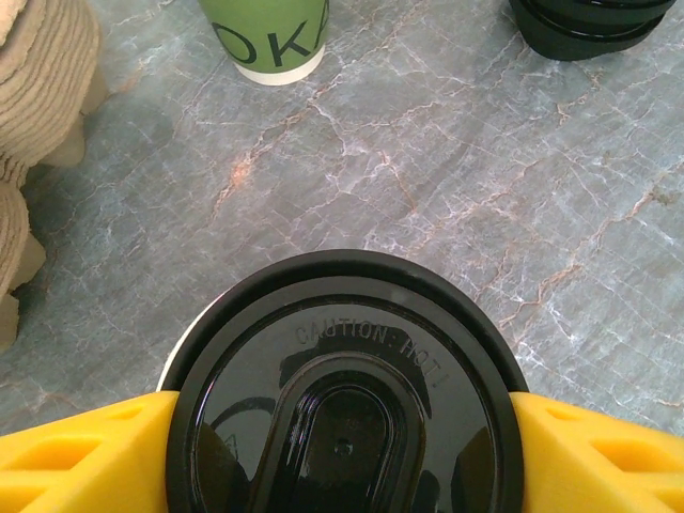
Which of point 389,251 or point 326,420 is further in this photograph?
point 389,251

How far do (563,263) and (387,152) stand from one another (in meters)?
0.11

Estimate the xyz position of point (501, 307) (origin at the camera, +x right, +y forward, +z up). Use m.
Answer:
(0.086, 0.218, -0.026)

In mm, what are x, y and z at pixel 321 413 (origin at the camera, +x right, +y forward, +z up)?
(-3, 84, -31)

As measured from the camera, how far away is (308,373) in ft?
0.28

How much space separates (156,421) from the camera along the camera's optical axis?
0.256 ft

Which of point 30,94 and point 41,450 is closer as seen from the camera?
point 41,450

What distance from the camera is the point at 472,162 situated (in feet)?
0.79

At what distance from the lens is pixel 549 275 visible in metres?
0.22

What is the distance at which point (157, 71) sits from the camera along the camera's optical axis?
0.27m

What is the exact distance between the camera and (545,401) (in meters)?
0.09

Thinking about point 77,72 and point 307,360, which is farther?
point 77,72

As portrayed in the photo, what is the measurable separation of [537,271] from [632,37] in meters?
0.14

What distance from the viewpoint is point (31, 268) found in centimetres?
22.1

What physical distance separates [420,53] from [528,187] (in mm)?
108

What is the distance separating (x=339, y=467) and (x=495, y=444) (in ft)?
0.10

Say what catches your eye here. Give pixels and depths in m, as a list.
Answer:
- takeout coffee (342, 353): 0.086 m

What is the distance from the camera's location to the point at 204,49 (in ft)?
0.89
